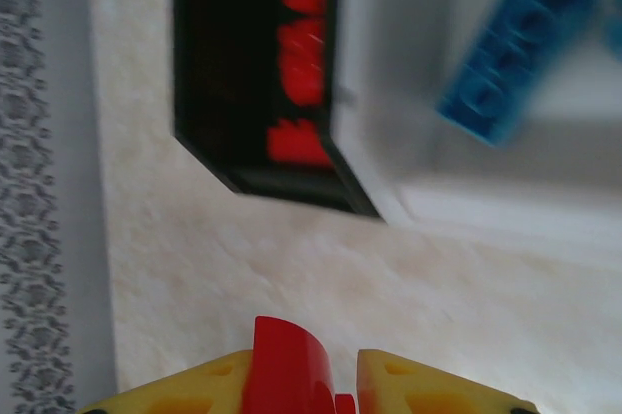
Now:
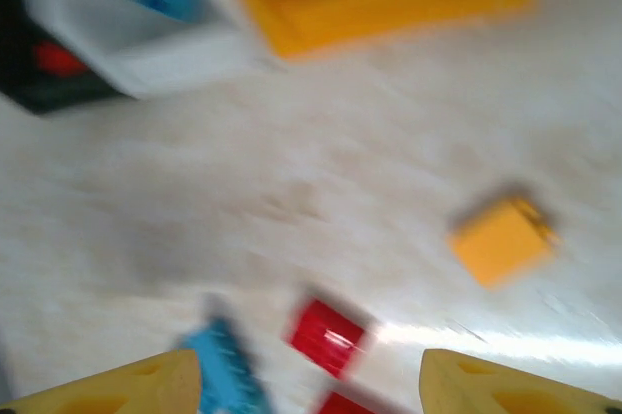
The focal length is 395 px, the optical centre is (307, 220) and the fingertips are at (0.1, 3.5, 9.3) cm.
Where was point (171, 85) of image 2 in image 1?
[455, 231]
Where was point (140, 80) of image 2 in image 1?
[412, 213]
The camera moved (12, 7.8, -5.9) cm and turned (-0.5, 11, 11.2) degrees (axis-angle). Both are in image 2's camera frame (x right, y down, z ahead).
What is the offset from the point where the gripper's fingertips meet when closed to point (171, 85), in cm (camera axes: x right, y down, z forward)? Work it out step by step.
Match in image 1: (455, 231)
Lens distortion: small
With the camera's turn undone = (455, 231) rotated by (0.5, -11, -11.2) degrees = (373, 207)
Parallax in x = 373 - 171 = 202 px
Pixels from centre = 373 - 307 = 66 px
Depth = (focal length * move right - pixels from centre * move ahead) / parallax = (395 * 12 - 66 * (-5.9)) / 202 = (4740 - (-389.4)) / 202 = 5129.4 / 202 = 25.4 cm
Right of the camera = (x - centre x) * depth / focal length = (171 - 307) * 25.4 / 395 = -8.7 cm
Down from the camera = (y - centre y) * depth / focal length = (85 - 220) * 25.4 / 395 = -8.7 cm
From the fingertips = (right, down, depth) - fingertips = (-8.7, -8.7, 25.4) - (0.1, 3.5, 9.3) = (-8.8, -12.2, 16.1) cm
Between the fingers? no
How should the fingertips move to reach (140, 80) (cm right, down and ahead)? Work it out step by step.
Match in image 1: (412, 213)
Lens distortion: small
With the camera's turn undone = (412, 213) rotated by (0.5, -11, -11.2) degrees = (331, 197)
Parallax in x = 331 - 140 = 191 px
Pixels from centre = 331 - 307 = 24 px
Depth = (focal length * move right - pixels from centre * move ahead) / parallax = (395 * 12 - 24 * (-5.9)) / 191 = (4740 - (-141.6)) / 191 = 4881.6 / 191 = 25.6 cm
Right of the camera = (x - centre x) * depth / focal length = (140 - 307) * 25.6 / 395 = -10.8 cm
Down from the camera = (y - centre y) * depth / focal length = (80 - 220) * 25.6 / 395 = -9.1 cm
From the fingertips = (right, down, depth) - fingertips = (-10.8, -9.1, 25.6) - (0.1, 3.5, 9.3) = (-10.9, -12.6, 16.3) cm
Between the fingers? no
